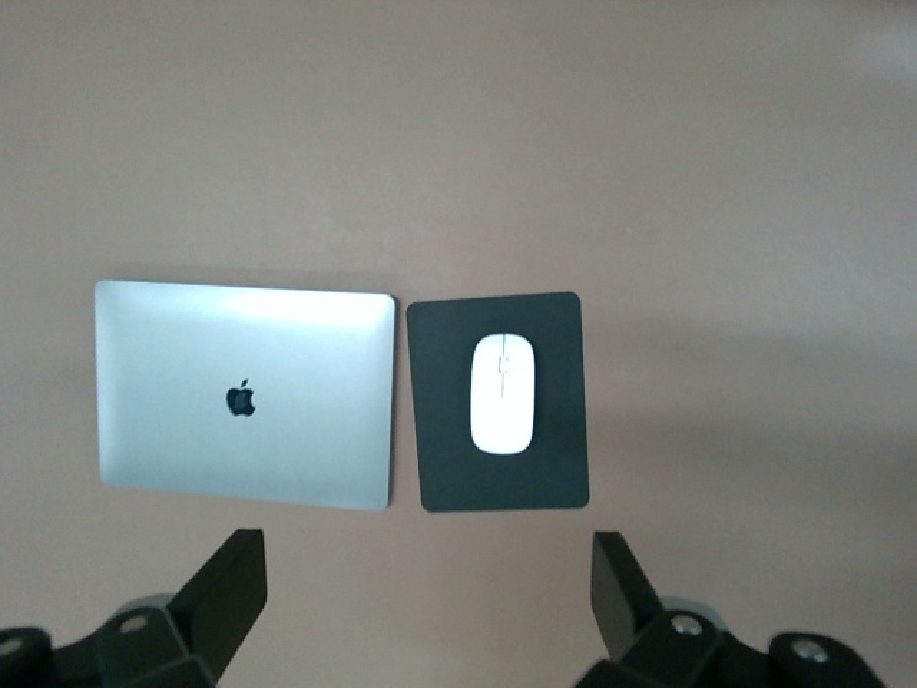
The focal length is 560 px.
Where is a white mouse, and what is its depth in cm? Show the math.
Location: (505, 357)
Edges: (502, 334), (502, 455)
Span in pixels = 455 - 334 = 121 px
True span ~ 11.4 cm
Depth = focal length * true span / span in pixels = 560 * 11.4 / 121 = 52.8 cm
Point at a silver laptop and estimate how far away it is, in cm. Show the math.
Location: (250, 393)
Edges: (236, 496), (247, 289)
Span in pixels = sqrt((247 - 236)**2 + (496 - 289)**2) = 207 px
True span ~ 21.1 cm
Depth = focal length * true span / span in pixels = 560 * 21.1 / 207 = 57.1 cm
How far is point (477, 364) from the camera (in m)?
0.517
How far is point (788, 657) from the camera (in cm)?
9.4
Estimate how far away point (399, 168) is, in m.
0.519
